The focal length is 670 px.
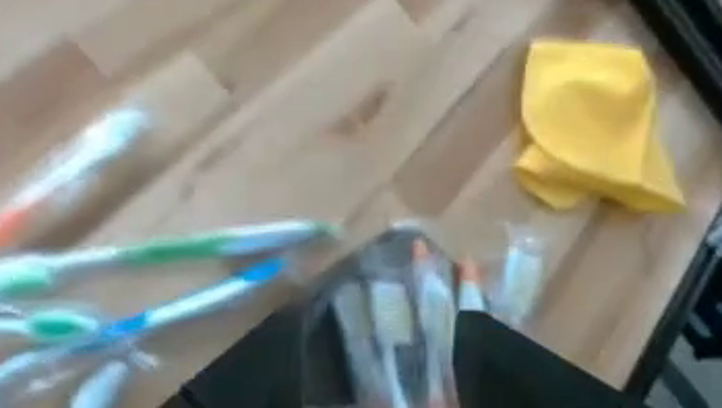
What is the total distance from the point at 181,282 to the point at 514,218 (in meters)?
0.24

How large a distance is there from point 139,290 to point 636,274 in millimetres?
368

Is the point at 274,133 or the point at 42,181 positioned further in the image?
the point at 274,133

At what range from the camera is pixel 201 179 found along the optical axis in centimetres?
36.4

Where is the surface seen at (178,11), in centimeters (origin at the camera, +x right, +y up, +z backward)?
(-10.4, 11.0, -38.0)

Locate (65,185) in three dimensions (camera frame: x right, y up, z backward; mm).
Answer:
(-148, 9, -326)

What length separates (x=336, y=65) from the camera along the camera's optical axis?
0.42m

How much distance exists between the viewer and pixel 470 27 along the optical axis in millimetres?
491

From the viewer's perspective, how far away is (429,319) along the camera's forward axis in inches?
12.45

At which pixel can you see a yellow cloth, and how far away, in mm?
[590, 123], 489 mm

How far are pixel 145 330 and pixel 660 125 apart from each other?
44.7cm

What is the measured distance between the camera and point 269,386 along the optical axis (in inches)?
2.94

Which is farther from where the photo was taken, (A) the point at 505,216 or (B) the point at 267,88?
(A) the point at 505,216

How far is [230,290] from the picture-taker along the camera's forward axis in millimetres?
353

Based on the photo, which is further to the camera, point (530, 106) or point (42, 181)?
point (530, 106)

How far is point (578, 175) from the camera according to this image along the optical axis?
19.08 inches

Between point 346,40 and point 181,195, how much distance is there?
0.15m

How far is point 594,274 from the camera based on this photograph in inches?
19.46
